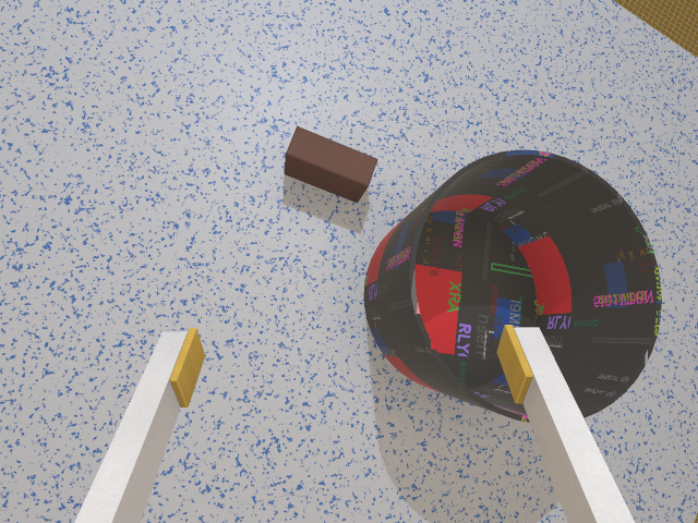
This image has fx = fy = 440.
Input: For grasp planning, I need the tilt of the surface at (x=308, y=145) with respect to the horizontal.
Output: 0°
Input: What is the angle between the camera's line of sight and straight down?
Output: 14°
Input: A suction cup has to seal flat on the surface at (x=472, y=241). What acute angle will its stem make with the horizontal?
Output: 90°
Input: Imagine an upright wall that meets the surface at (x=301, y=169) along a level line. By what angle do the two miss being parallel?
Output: 0°
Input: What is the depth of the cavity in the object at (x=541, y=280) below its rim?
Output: 101 millimeters
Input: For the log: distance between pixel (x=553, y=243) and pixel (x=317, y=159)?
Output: 163 millimeters
